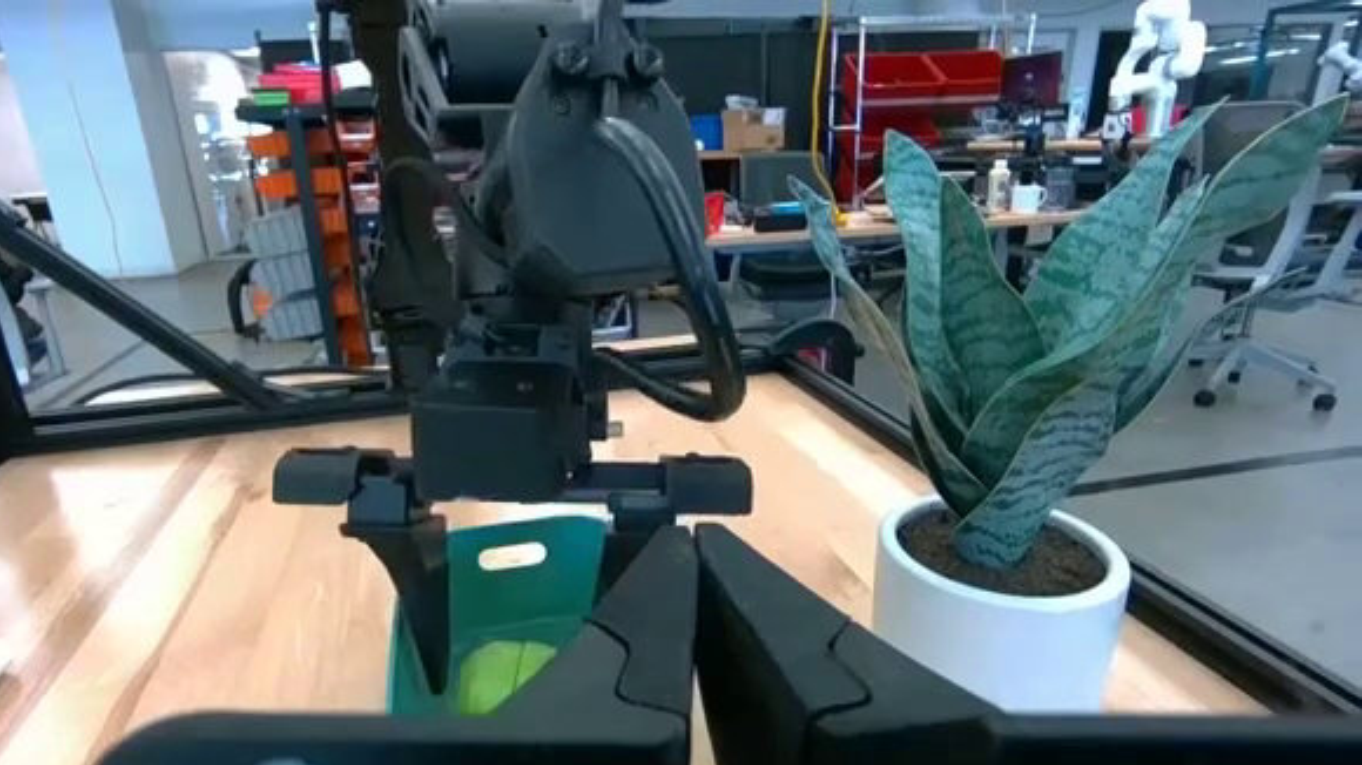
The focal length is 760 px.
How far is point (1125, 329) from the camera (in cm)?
24.5
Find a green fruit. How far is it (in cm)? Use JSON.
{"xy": [503, 665], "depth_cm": 31.1}
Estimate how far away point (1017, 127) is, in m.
3.41
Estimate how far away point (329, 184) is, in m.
2.46
